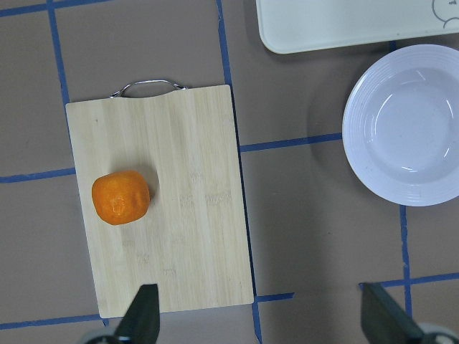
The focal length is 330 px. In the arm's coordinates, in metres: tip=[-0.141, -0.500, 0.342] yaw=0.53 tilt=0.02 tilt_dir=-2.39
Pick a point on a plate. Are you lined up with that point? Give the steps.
Plate: pixel (400, 121)
Going straight down, the gripper lands at: (243, 186)
Gap right in the picture ≈ 0.228 m
Gap up in the picture ≈ 0.094 m
Picture right, in the arm's axes = (cos(yaw), sin(yaw)) = (cos(0.53), sin(0.53)) = (0.863, 0.506)
Picture up, in the arm's axes = (-sin(yaw), cos(yaw)) = (-0.506, 0.863)
Move = gap right × picture right + gap up × picture up = 0.228 × (0.863, 0.506) + 0.094 × (-0.506, 0.863) = (0.149, 0.196) m
Goal = tip + move = (-0.141, -0.500) + (0.149, 0.196) = (0.008, -0.304) m
Distance to move = √(0.149² + 0.196²) = 0.246 m
Lined up (within 0.02 m)? 0.246 ≥ 0.02, so no
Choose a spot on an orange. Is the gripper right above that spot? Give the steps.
Orange: pixel (120, 193)
Going straight down, the gripper lands at: (243, 186)
Gap right in the picture ≈ -0.163 m
Gap up in the picture ≈ 0.003 m
Picture right, in the arm's axes = (cos(yaw), sin(yaw)) = (cos(0.53), sin(0.53)) = (0.863, 0.506)
Picture up, in the arm's axes = (-sin(yaw), cos(yaw)) = (-0.506, 0.863)
Move = gap right × picture right + gap up × picture up = -0.163 × (0.863, 0.506) + 0.003 × (-0.506, 0.863) = (-0.142, -0.080) m
Goal = tip + move = (-0.141, -0.500) + (-0.142, -0.080) = (-0.283, -0.580) m
Distance to move = √((-0.142)² + (-0.080)²) = 0.163 m
Lined up (within 0.02 m)? 0.163 ≥ 0.02, so no
